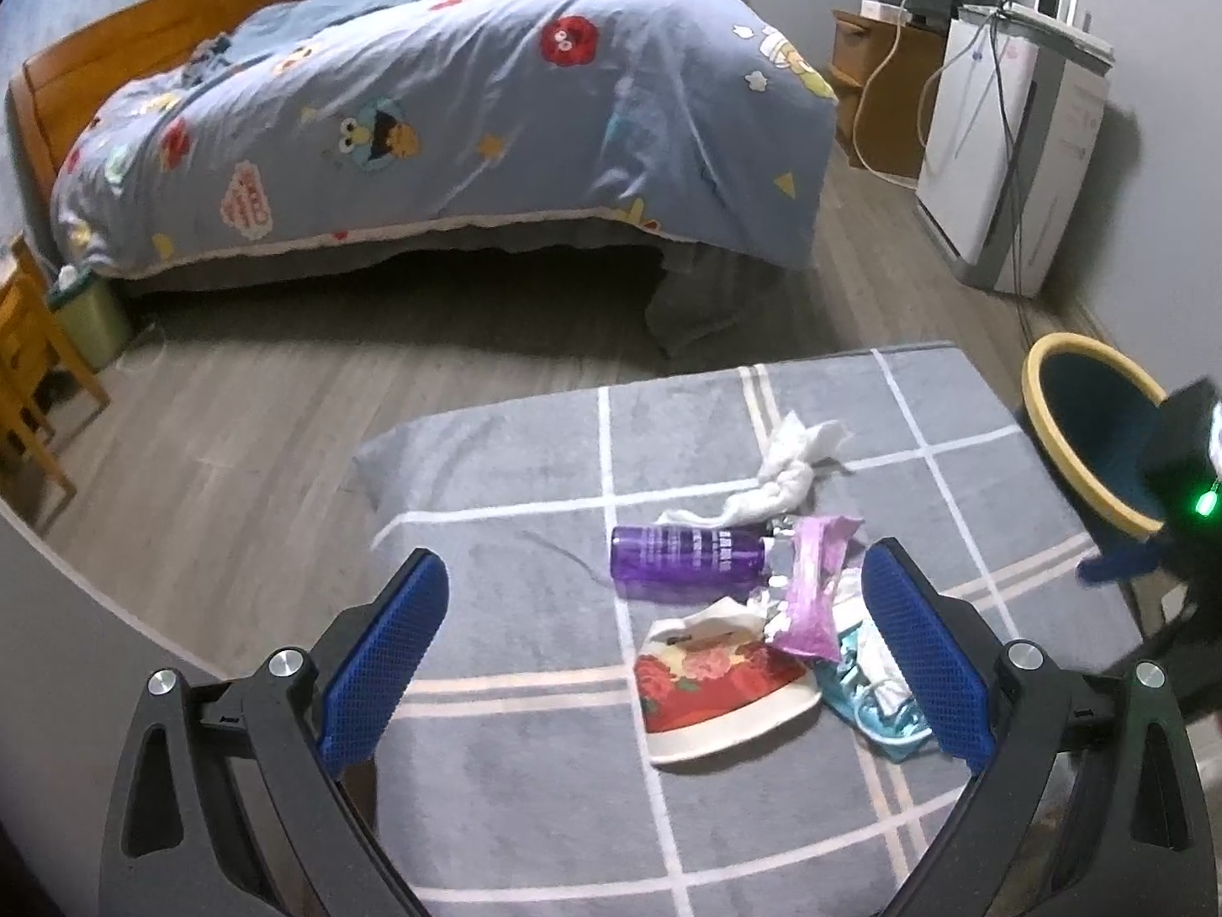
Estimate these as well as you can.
To centre the pink wrapper in a zoomed-in view, which direction should the image itself be dragged, right or left?
Answer:
left
If you kept only the pixel columns with index below width / 2, would the pink wrapper still be visible?
Answer:
no
